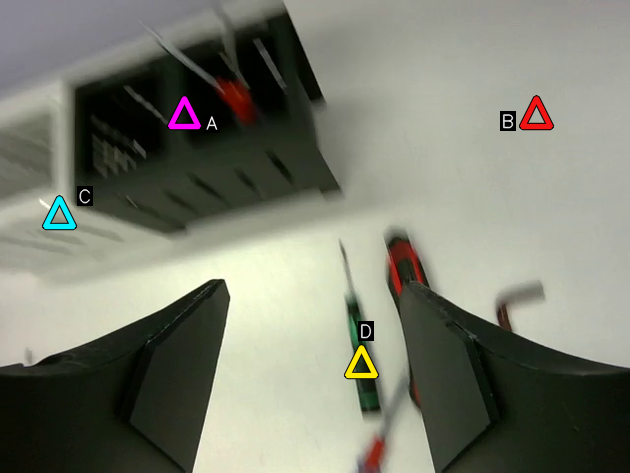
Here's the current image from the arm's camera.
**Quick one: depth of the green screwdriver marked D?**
32.3 centimeters

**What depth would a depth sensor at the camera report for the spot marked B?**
33.7 centimeters

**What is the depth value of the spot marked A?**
27.7 centimeters

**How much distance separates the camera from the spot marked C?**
29.5 centimeters

